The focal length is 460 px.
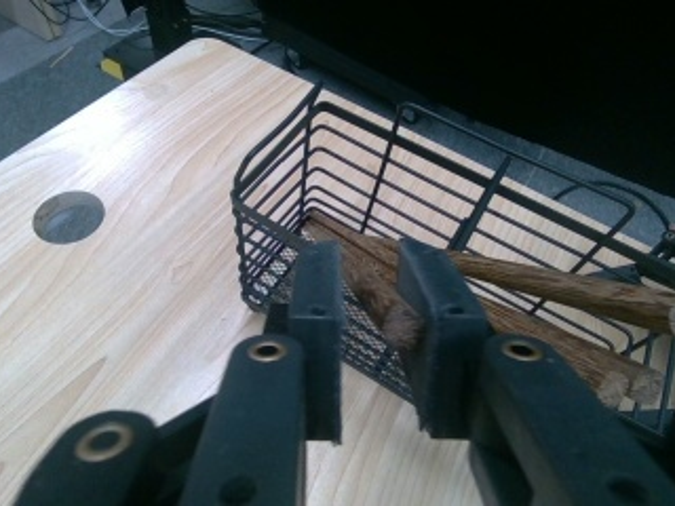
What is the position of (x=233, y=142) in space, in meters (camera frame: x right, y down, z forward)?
(-0.091, -0.096, 0.394)

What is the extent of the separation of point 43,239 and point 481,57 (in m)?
1.034

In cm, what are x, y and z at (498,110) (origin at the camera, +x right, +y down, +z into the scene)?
(39.9, -35.3, 114.6)

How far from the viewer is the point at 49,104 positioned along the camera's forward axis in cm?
121.0

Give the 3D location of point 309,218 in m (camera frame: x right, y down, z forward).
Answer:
(-0.020, -0.024, 0.315)

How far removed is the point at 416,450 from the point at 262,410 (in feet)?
0.791

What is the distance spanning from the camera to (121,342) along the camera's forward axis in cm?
28.3

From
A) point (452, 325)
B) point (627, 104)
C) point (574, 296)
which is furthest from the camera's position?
point (627, 104)

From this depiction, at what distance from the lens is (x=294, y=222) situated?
1.034ft

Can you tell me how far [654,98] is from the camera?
3.111 ft

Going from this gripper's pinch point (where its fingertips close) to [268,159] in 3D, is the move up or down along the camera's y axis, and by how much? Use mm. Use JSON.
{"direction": "up", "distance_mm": 52}

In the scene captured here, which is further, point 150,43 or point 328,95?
point 150,43

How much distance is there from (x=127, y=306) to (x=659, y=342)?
1.221 feet

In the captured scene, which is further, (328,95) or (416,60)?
(416,60)

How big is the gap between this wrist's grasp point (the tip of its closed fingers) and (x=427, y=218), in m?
0.271

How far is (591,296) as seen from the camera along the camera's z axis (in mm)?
96

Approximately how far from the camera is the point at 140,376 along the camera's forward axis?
0.897 ft

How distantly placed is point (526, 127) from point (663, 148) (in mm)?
287

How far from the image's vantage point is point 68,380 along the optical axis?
0.266 m

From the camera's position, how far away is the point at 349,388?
11.34 inches

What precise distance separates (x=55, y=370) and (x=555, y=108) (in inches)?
44.19

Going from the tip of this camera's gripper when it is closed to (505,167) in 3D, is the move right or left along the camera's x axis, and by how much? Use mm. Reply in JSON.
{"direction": "right", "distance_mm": 68}

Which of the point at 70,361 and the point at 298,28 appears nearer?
the point at 70,361

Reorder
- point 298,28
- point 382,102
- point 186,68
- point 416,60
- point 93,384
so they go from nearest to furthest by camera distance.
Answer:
point 93,384 → point 186,68 → point 416,60 → point 298,28 → point 382,102

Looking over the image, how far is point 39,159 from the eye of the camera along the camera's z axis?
0.356 meters

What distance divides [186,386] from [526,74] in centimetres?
105.2

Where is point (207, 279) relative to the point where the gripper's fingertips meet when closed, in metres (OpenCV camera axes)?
(-0.096, 0.011, 0.203)
